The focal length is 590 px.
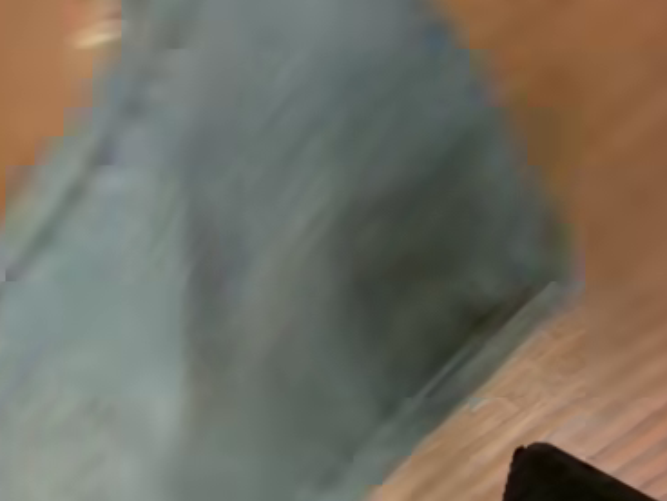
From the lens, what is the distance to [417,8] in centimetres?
20.0

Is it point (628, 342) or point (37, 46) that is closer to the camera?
point (37, 46)

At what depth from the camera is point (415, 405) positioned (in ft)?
0.76

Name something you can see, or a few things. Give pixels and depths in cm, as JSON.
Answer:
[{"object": "blurred leg", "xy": [256, 296], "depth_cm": 22.1}]

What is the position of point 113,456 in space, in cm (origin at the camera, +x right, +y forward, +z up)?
(-9.3, 23.6, -8.7)

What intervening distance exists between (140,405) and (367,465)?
3.70 inches

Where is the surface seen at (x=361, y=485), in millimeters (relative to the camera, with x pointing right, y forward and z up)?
(10, 239, -94)

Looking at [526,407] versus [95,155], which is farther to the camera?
[526,407]

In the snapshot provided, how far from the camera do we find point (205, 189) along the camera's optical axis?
21.1cm

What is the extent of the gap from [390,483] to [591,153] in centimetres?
14.2

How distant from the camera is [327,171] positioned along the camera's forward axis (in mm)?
211

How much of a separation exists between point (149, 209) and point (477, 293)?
0.12m

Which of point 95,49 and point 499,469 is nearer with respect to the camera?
point 95,49

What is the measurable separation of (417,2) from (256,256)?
0.333 ft

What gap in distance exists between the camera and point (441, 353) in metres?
0.23

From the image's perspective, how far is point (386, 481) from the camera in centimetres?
23.9

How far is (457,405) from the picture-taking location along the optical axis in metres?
0.23

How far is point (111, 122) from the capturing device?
205 mm
